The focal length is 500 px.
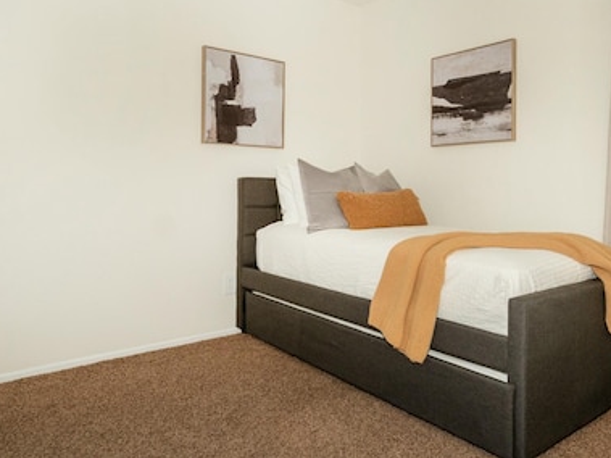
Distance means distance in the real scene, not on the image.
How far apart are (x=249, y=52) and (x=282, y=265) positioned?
61.2 inches

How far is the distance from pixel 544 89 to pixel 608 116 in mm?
435

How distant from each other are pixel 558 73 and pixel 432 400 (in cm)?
203

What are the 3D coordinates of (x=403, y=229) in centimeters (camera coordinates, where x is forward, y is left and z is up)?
(304, -60, 0)

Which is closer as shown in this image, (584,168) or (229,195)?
(584,168)

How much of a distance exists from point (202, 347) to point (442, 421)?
168 cm

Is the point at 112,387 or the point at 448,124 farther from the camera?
the point at 448,124

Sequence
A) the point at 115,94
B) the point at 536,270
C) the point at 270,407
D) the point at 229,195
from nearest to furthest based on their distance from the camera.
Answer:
the point at 536,270
the point at 270,407
the point at 115,94
the point at 229,195

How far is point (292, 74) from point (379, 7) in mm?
995

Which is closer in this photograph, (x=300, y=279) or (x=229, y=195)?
(x=300, y=279)

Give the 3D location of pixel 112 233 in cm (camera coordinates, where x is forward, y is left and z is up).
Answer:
(302, 112, -1)

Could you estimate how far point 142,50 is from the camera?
303cm

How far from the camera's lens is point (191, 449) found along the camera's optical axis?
6.65 feet

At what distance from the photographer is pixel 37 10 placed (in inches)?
105

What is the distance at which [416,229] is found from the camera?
119 inches

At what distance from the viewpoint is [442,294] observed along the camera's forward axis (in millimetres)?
2084

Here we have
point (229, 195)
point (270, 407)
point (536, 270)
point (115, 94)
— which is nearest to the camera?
point (536, 270)

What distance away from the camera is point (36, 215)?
9.08ft

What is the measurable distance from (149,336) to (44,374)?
1.95 feet

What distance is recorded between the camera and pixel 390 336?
2.17m

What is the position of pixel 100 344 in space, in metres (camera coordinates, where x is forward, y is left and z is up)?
(3.05, 1.18, -0.65)

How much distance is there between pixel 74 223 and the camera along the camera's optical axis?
289cm

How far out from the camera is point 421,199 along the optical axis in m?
3.74
